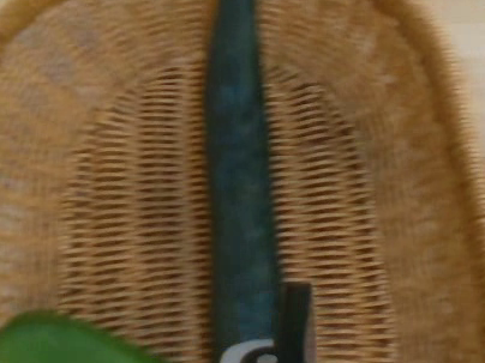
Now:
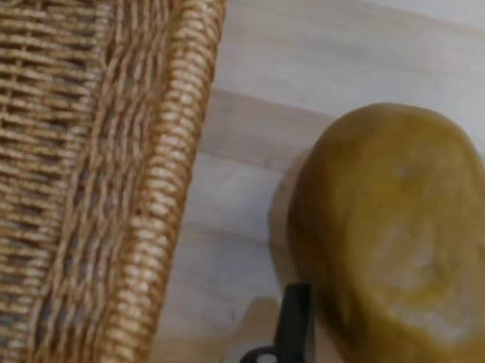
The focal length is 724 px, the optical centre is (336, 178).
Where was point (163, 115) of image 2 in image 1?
[468, 173]
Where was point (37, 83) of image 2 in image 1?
[337, 183]
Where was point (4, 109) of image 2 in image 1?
[327, 202]
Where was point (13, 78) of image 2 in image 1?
[323, 184]
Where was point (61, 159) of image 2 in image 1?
[369, 219]
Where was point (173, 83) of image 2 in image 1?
[465, 157]
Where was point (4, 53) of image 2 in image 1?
[313, 172]
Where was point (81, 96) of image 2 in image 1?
[365, 184]
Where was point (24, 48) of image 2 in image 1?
[322, 167]
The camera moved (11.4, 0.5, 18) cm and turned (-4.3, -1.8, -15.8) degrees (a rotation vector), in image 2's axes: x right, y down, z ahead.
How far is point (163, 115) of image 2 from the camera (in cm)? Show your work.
In image 1: (468, 173)
Lens distortion: small
Corrected for the turn = (468, 173) rotated by (4.3, 1.8, 15.8) degrees = (495, 159)
Shift in x = 495 - 163 = 332 px
Pixels from centre = 495 - 336 = 159 px
Depth = (focal length * move right - pixels from centre * move ahead) / shift = (724 * 11.4 - 159 * 18) / 332 = (8253.6 - 2862) / 332 = 5391.6 / 332 = 16.2 cm
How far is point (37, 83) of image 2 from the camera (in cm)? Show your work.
In image 1: (337, 183)
Lens distortion: small
Corrected for the turn = (337, 183) rotated by (4.3, 1.8, 15.8) degrees = (366, 132)
Shift in x = 366 - 37 = 329 px
Pixels from centre = 366 - 336 = 30 px
Depth = (focal length * move right - pixels from centre * move ahead) / shift = (724 * 11.4 - 30 * 18) / 329 = (8253.6 - 540) / 329 = 7713.6 / 329 = 23.4 cm
